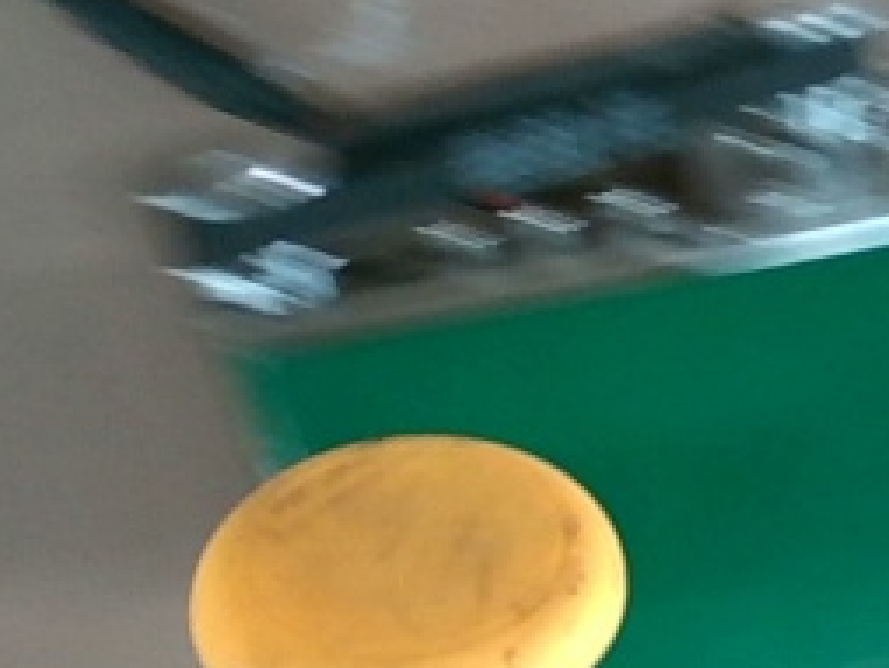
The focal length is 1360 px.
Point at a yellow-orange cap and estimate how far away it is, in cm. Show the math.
Position in the image: (407, 589)
Opposite edges: (194, 594), (624, 594)
Apparent span = 624 − 194 = 430 px
Physical span ≈ 3.8 cm
Distance = focal length × physical span / apparent span = 1360 × 3.8 / 430 = 12.0 cm
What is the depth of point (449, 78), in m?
0.271
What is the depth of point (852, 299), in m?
0.220
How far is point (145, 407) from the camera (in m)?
0.307
